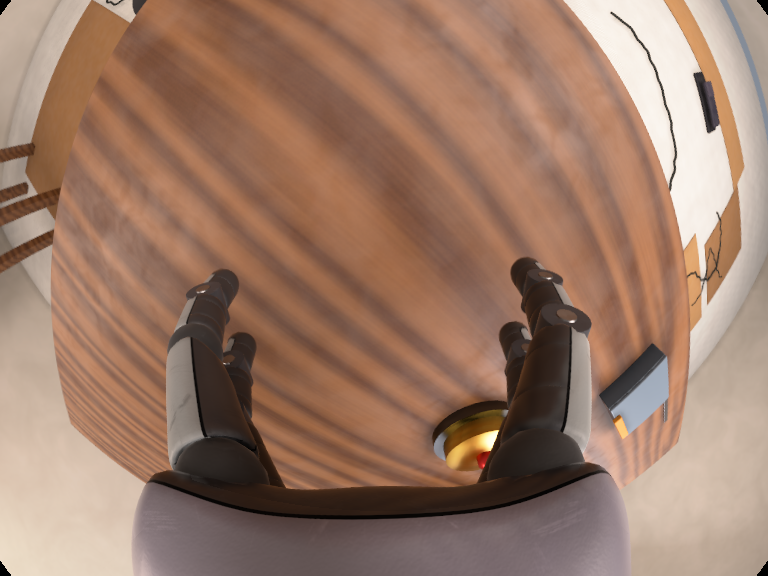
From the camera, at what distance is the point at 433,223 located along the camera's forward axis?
0.637 ft

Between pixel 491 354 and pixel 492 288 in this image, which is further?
pixel 491 354

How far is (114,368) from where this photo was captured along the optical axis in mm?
253

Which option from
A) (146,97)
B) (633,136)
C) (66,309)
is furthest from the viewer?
(66,309)

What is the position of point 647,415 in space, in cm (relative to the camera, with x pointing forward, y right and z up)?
(29.5, 44.3, -21.4)

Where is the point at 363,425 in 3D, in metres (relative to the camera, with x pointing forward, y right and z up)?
(0.285, -0.022, -0.150)

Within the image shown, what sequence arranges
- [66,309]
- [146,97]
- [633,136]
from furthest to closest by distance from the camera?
1. [66,309]
2. [633,136]
3. [146,97]

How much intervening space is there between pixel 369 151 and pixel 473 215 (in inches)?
3.35

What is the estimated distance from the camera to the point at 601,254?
0.21 metres

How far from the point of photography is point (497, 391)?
0.890 feet

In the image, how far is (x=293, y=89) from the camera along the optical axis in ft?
0.49

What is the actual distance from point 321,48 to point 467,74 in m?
0.10

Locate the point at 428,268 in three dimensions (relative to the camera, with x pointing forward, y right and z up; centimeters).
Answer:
(20.9, 3.3, 1.4)

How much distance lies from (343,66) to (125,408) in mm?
535

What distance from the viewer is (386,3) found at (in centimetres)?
12.3

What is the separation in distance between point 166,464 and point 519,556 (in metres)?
0.64

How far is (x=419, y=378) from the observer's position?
0.26 m

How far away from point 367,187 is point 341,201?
0.02 metres

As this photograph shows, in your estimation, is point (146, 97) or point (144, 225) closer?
point (146, 97)

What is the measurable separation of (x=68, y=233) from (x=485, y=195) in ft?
1.41

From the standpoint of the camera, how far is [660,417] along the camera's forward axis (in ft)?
1.25

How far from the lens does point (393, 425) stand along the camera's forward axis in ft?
0.94

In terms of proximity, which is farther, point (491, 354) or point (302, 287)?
point (491, 354)
